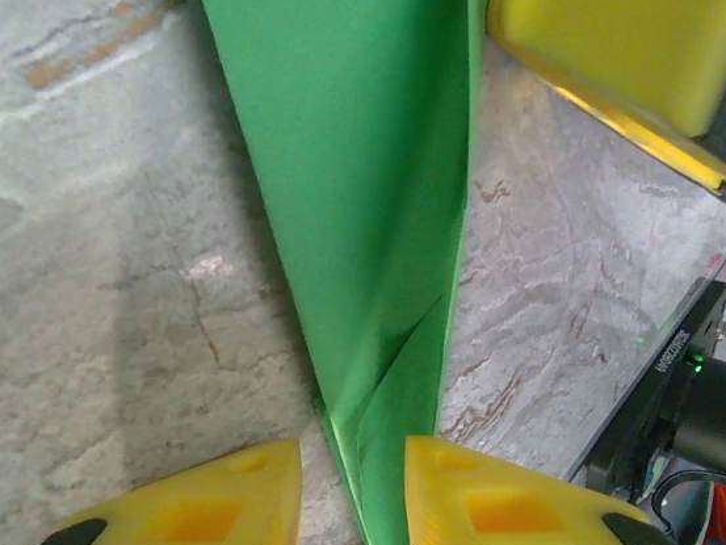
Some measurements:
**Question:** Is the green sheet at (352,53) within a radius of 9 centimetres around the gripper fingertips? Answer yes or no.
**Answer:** Yes.

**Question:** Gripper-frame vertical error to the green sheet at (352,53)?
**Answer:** Up: 6.8 centimetres.

